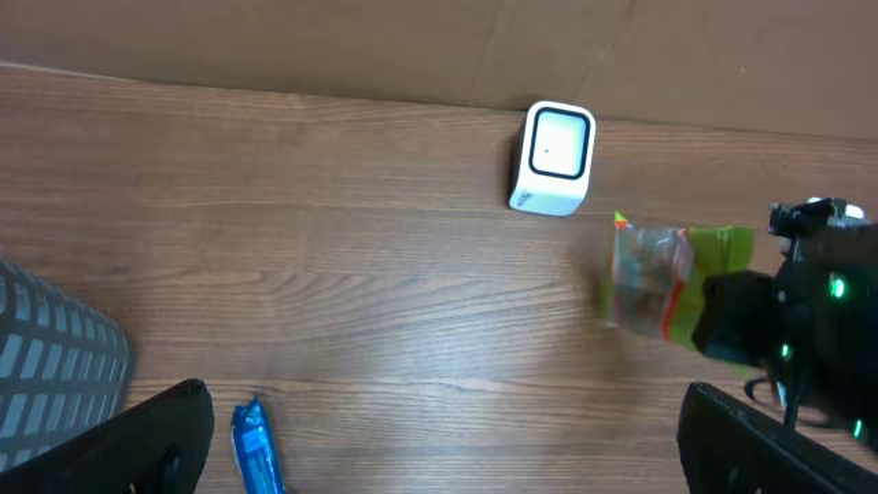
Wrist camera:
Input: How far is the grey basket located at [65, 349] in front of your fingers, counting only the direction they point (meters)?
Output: 0.193 meters
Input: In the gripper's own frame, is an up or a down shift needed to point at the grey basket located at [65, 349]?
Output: down
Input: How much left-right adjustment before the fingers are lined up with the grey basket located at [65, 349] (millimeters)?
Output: left 284 millimeters
